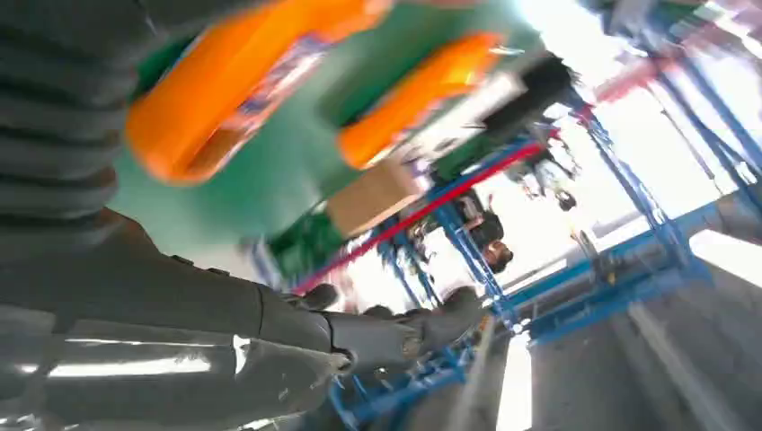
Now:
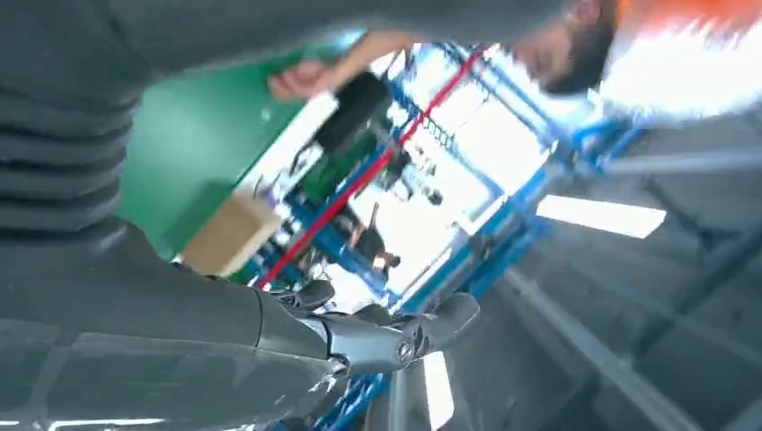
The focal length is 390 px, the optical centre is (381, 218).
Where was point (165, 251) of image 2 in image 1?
[313, 198]
